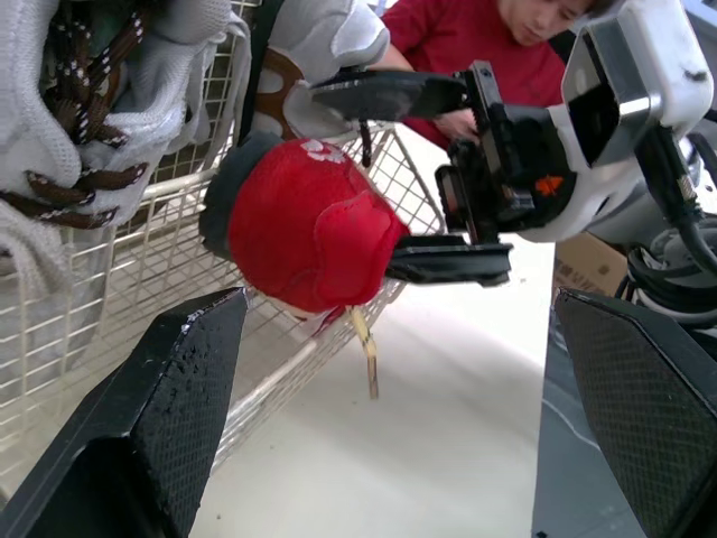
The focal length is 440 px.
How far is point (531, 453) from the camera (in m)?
0.32
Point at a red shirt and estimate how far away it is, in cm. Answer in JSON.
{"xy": [441, 36], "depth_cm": 92.7}
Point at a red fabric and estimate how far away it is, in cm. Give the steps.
Pixel: (315, 235)
Edge pixels: (241, 190), (387, 264)
Apparent size = √((387 − 241)² + (264 − 190)²) = 164 px
Physical size ≈ 5.6 cm
Depth = focal length × physical size / apparent size = 440 × 5.6 / 164 = 15.0 cm
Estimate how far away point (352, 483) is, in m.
0.24
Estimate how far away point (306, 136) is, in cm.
21.4
